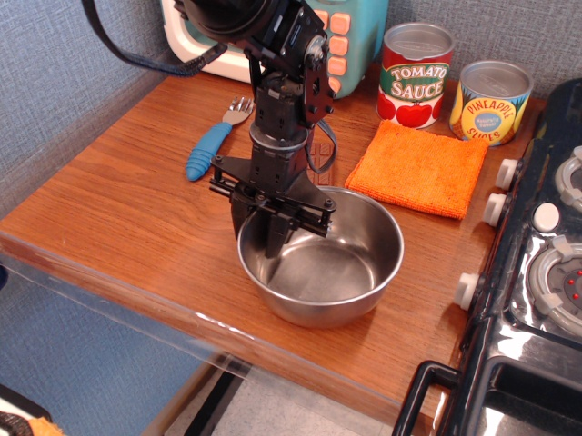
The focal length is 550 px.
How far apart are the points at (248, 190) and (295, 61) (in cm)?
13.4
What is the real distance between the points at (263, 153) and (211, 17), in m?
0.135
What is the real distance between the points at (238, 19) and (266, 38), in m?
0.040
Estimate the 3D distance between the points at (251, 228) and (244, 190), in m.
0.044
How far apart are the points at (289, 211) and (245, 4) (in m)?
0.183
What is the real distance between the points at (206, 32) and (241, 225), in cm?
19.1
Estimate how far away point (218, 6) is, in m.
0.240
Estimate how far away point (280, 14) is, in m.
0.290
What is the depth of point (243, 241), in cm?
44.4
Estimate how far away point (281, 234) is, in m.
0.417
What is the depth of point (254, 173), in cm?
39.7
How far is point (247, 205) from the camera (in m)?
0.420
